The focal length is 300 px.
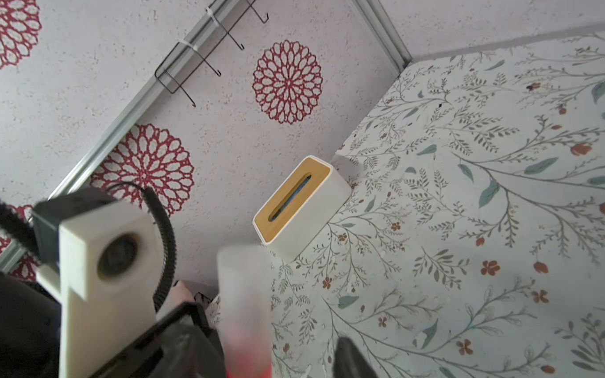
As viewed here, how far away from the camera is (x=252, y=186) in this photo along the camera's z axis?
27.65 inches

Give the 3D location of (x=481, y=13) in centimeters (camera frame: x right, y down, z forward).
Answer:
(30.4, -28.5, 55.3)

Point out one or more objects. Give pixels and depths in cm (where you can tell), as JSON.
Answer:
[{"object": "wooden lid", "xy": [297, 197], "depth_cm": 54.7}, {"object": "cap", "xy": [242, 302]}]

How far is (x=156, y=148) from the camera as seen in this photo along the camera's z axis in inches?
23.33

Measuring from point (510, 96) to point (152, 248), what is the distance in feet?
1.647

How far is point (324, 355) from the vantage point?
0.386 metres

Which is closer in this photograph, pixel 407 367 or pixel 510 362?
pixel 510 362

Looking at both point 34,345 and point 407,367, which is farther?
point 407,367

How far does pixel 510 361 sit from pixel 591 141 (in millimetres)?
229

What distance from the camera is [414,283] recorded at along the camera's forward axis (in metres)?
0.371

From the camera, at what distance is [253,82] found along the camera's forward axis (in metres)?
0.645

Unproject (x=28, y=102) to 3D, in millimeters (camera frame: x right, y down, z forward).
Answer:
(-504, -150, 480)

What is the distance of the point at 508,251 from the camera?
328 millimetres

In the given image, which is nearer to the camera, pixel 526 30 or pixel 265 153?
pixel 526 30

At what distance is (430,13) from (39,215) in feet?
2.327

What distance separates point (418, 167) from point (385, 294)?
0.198m

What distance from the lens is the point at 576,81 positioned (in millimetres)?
400

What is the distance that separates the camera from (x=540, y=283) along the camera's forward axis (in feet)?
0.968
